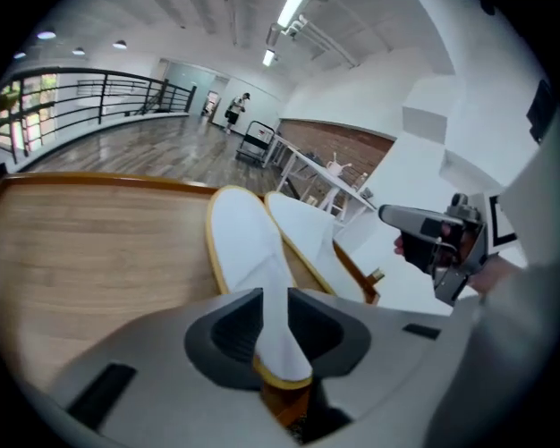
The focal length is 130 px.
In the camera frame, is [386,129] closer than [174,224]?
No

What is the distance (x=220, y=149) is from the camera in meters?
2.450

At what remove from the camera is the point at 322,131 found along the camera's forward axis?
213.5 cm

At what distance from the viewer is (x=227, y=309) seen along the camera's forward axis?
0.231 ft

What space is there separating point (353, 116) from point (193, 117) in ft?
19.804

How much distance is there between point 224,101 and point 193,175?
503.8cm

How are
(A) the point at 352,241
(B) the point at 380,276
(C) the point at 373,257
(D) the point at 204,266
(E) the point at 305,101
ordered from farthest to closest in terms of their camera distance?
1. (E) the point at 305,101
2. (A) the point at 352,241
3. (C) the point at 373,257
4. (B) the point at 380,276
5. (D) the point at 204,266

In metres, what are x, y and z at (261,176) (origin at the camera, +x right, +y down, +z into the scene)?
(-0.338, -0.881, 2.397)

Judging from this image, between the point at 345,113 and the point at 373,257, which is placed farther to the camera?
the point at 345,113

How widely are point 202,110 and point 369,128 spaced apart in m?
6.690

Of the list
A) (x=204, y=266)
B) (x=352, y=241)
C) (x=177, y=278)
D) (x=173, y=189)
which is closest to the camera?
(x=177, y=278)

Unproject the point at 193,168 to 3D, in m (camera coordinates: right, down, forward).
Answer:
(-1.091, -0.704, 1.453)

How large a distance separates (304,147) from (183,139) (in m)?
2.443

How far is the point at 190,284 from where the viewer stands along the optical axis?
0.354ft

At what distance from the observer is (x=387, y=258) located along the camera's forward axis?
81.8cm

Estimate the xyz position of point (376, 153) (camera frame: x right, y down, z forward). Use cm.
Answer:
(105.0, -76.4, 118.9)

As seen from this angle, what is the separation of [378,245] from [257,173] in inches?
85.79

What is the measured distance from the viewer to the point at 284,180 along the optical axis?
1.439 m

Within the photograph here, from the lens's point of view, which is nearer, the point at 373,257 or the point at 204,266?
the point at 204,266

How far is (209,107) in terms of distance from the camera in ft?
14.216

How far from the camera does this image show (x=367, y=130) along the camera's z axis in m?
1.208

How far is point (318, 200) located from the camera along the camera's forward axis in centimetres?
188.4

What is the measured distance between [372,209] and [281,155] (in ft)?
10.744
